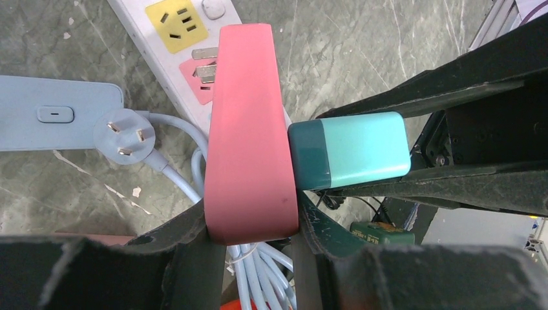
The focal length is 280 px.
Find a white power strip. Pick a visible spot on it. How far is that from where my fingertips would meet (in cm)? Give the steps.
Where the fingertips would meet: at (261, 189), depth ≈ 14.9 cm
White power strip: at (183, 20), depth ≈ 20.2 cm
Ahead = object depth − fingertip depth = 20.2 − 14.9 = 5.3 cm
Right of the fingertips ≈ -5.9 cm
Down from the fingertips ≈ -11.7 cm
Distance = √(ahead² + right² + down²) = √(5.3² + (-5.9)² + (-11.7)²) = 14.1 cm
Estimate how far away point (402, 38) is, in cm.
37.3
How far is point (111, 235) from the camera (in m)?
0.216
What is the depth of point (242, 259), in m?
0.206
